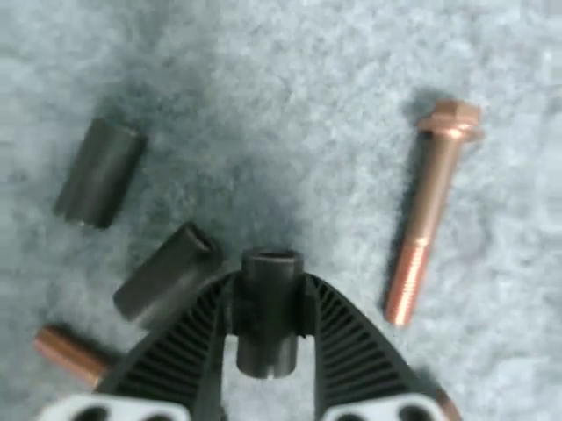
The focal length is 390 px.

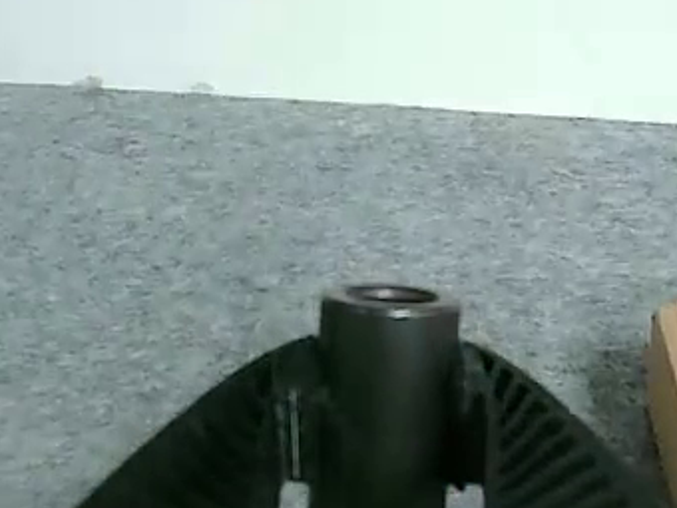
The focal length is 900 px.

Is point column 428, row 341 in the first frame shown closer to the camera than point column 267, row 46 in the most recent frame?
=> yes
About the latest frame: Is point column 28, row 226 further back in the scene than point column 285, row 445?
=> yes
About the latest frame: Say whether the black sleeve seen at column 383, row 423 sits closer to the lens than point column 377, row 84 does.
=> yes
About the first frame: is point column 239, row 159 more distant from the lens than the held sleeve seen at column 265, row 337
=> yes
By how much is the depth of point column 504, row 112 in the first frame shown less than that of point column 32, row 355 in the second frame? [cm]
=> 18.6 cm
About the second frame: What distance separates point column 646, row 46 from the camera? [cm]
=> 40.9 cm
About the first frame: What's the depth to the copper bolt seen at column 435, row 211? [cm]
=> 12.5 cm
